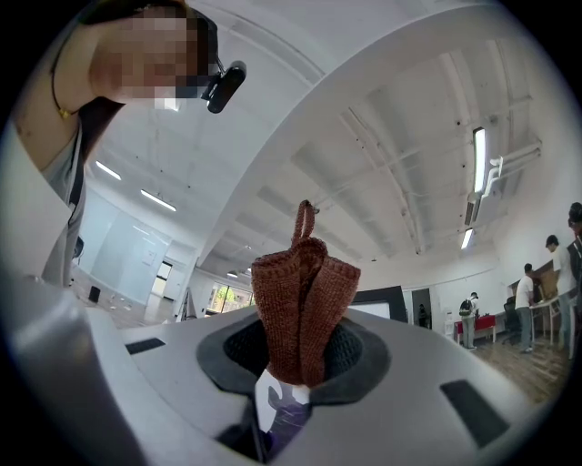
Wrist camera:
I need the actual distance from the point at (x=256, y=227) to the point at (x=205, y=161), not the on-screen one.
2.78 m

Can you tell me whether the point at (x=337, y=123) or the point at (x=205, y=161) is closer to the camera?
The point at (x=337, y=123)

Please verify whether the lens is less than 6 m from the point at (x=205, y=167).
Yep

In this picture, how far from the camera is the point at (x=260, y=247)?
6.43 m

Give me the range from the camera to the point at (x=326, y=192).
3.06 m

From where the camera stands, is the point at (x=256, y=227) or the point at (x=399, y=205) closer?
The point at (x=399, y=205)

